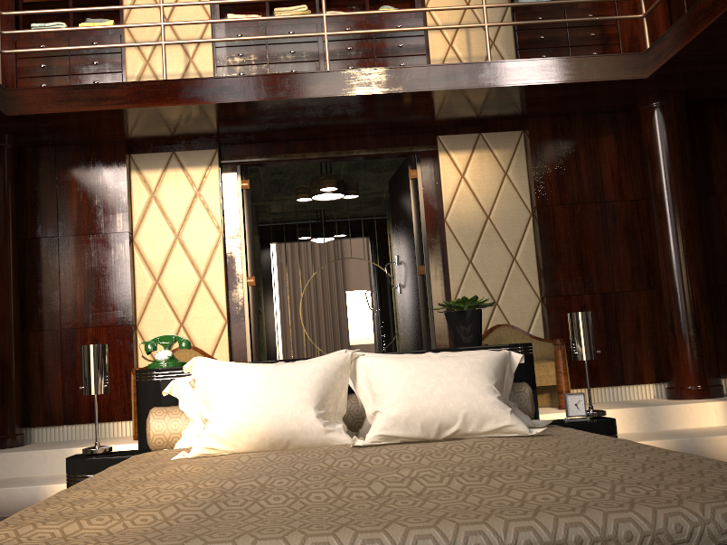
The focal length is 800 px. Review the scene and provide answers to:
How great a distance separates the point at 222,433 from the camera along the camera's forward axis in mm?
2276

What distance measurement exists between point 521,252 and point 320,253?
2344 mm

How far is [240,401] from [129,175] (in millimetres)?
3418

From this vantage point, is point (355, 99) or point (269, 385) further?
point (355, 99)

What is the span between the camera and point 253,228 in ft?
23.2

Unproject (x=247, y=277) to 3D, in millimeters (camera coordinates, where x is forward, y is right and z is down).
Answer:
(5497, -802, 31)

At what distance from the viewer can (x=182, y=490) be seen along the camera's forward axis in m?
1.59

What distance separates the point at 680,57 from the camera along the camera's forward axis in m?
4.57

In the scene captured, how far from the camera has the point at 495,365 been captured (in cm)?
246

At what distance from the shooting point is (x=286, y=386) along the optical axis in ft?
7.67

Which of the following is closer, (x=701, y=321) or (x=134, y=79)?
(x=701, y=321)

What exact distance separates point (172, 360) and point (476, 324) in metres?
1.20

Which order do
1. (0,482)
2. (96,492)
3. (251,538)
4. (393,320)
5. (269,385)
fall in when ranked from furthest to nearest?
(393,320) > (0,482) > (269,385) > (96,492) > (251,538)

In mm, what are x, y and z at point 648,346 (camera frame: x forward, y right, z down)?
(5340, 1861, 485)

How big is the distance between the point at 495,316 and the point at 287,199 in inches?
98.5

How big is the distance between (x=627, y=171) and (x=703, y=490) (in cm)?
446

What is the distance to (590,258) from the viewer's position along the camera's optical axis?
5.39m

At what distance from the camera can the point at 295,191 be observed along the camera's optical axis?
276 inches

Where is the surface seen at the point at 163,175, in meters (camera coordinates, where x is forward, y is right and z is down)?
(5.35, -1.35, -0.65)

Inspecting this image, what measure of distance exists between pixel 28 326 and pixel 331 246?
2.97 metres

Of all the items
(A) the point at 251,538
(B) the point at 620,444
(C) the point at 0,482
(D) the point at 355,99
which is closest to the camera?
(A) the point at 251,538

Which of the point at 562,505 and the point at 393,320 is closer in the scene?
the point at 562,505

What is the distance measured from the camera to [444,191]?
5.47 m
